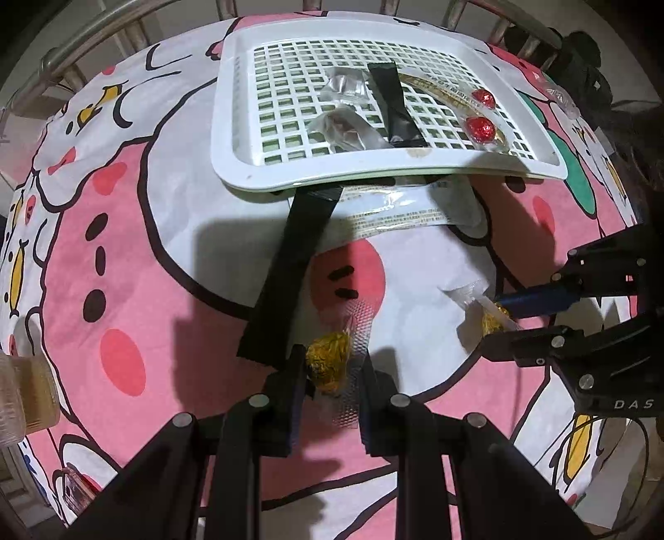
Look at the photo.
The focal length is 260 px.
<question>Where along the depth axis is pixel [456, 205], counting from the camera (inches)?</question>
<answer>6.0 inches</answer>
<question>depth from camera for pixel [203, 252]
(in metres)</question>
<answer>0.141 metres</answer>
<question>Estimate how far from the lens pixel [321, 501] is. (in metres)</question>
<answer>0.119 metres</answer>
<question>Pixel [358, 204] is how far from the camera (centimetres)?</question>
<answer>14.5 centimetres</answer>
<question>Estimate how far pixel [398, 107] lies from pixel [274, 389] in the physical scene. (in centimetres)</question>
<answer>19.9 centimetres</answer>
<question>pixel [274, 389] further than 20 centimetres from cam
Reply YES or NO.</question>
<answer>NO</answer>
